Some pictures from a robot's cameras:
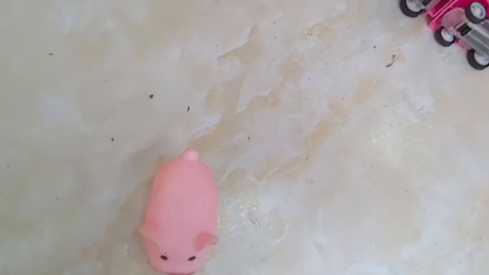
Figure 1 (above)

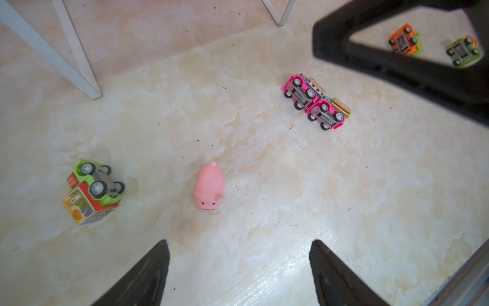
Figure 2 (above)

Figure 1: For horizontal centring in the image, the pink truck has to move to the left.
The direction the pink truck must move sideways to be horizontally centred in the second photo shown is left.
